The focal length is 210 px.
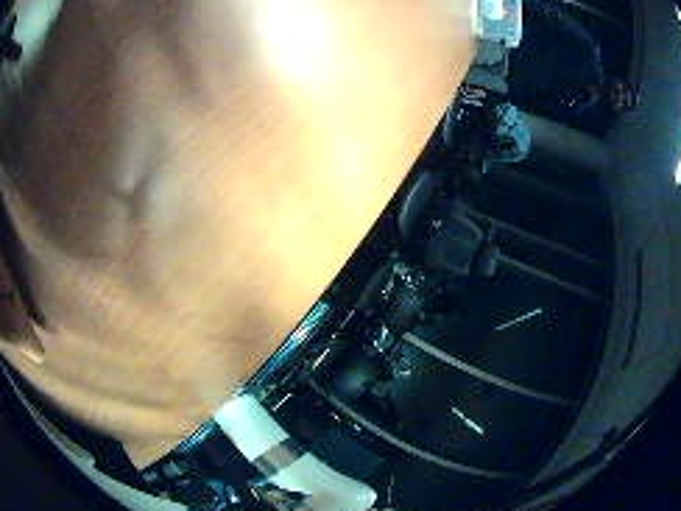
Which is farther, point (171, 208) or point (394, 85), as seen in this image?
point (394, 85)

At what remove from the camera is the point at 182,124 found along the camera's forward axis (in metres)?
0.082

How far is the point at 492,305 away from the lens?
416.6 cm

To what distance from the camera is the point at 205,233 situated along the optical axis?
0.437 feet

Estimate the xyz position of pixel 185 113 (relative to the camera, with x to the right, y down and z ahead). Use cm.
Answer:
(-8.9, -7.2, 8.0)

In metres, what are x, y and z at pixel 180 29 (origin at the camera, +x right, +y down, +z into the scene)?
(-0.087, -0.106, 0.045)

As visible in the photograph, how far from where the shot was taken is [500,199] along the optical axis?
3256 millimetres

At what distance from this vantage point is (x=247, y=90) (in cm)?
9.6

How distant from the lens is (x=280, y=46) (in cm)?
9.0

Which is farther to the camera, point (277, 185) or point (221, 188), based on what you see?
point (277, 185)

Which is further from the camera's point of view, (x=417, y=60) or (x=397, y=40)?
(x=417, y=60)

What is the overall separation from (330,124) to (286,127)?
0.171ft

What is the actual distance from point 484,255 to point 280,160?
72.92 inches

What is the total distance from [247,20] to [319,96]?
0.085 metres

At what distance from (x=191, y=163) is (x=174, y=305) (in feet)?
0.370

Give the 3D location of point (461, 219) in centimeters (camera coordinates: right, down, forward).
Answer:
(109.4, -27.1, 170.8)

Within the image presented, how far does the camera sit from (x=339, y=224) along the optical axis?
26.7 centimetres

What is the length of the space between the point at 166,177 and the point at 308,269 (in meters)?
0.191

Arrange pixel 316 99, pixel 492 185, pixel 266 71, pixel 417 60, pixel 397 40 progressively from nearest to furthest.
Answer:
pixel 266 71, pixel 316 99, pixel 397 40, pixel 417 60, pixel 492 185

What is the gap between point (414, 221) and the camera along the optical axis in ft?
5.133

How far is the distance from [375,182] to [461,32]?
570mm

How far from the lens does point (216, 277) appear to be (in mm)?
161

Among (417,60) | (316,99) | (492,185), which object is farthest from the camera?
(492,185)
